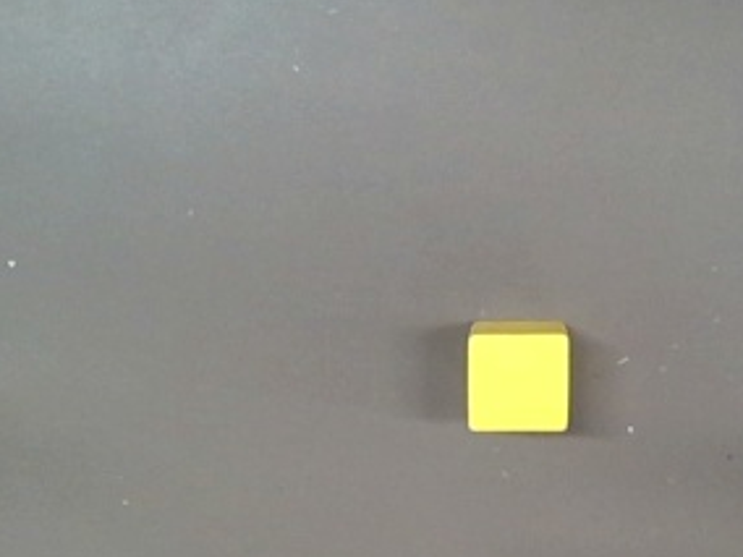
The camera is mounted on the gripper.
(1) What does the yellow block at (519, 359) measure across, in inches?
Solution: 1.9 in
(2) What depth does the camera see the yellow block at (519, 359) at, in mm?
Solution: 506 mm
